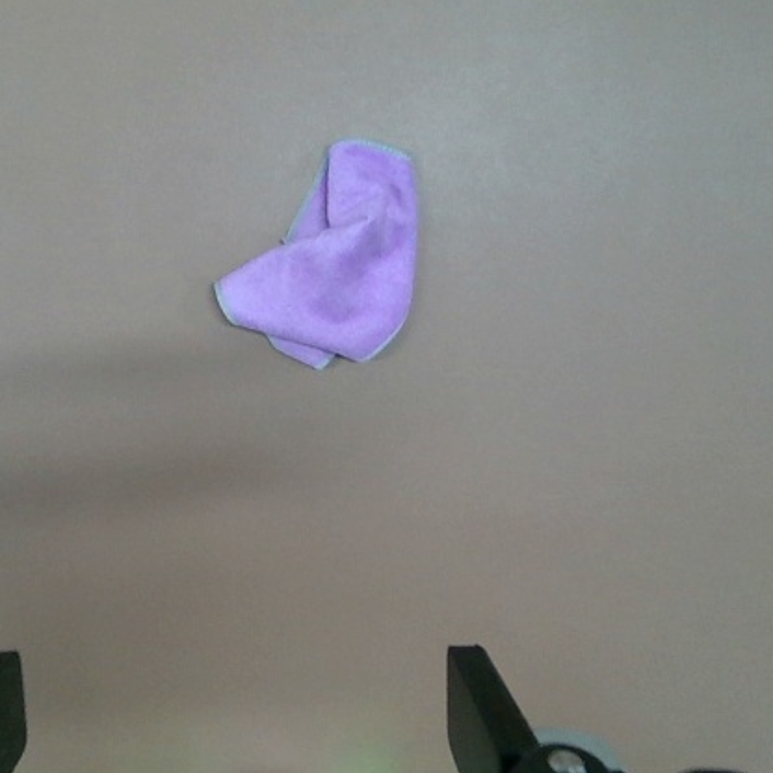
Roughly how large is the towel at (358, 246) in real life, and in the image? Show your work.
Actual size ~ 17.9 cm
Endpoints: (275, 347), (413, 181)
Size in pixels = sqrt((413 - 275)**2 + (347 - 181)**2) = 216 px
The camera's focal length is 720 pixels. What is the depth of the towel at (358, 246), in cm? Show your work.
Distance = focal length * actual size / size in pixels = 720 * 17.9 / 216 = 59.7 cm
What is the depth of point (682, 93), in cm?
57.5
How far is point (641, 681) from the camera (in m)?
0.692
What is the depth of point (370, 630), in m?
0.688
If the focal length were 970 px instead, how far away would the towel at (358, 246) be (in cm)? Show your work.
Distance = focal length * actual size / size in pixels = 970 * 17.9 / 216 = 80.4 cm
